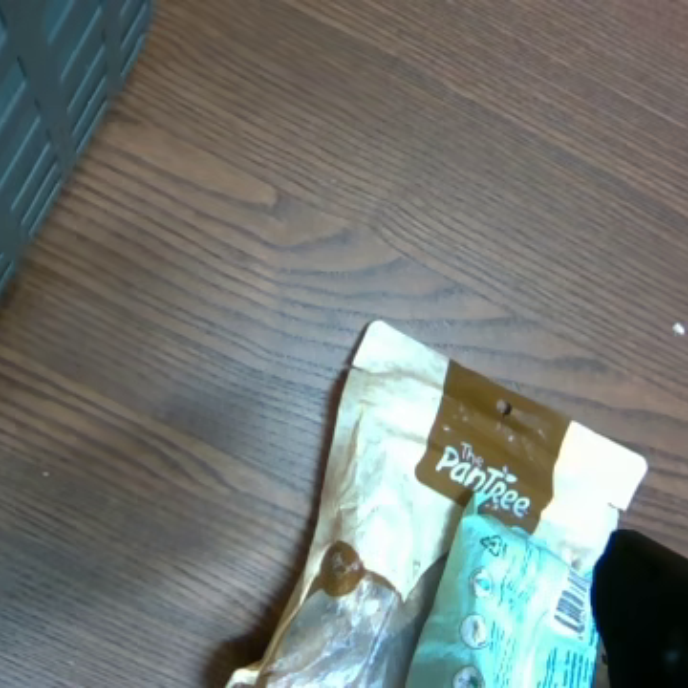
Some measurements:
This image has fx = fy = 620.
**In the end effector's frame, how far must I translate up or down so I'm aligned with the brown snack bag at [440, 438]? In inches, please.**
Down 3.5 in.

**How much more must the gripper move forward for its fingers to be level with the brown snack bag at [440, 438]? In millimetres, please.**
163 mm.

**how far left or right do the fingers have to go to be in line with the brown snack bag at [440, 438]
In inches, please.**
Right 3.2 in.

